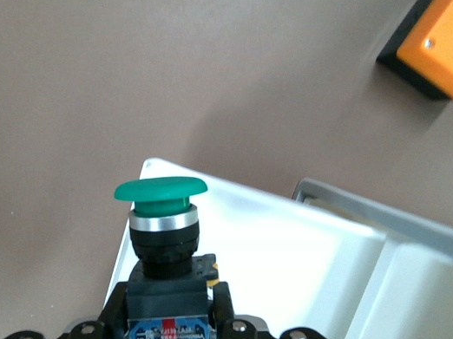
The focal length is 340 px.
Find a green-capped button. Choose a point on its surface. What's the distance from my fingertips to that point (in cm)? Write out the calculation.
Where the fingertips would meet: pixel (171, 298), depth ~ 16.4 cm
Green-capped button: pixel (158, 197), depth ~ 12.9 cm
Forward = object depth - fingertip depth = 12.9 - 16.4 = -3.5 cm
Right of the fingertips ~ -0.3 cm
Down from the fingertips ~ -5.2 cm
Straight-line distance = sqrt(forward**2 + right**2 + down**2) = sqrt((-3.5)**2 + (-0.3)**2 + (-5.2)**2) = 6.3 cm
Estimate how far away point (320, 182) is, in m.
0.348
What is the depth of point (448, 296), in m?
0.196
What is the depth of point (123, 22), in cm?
31.6
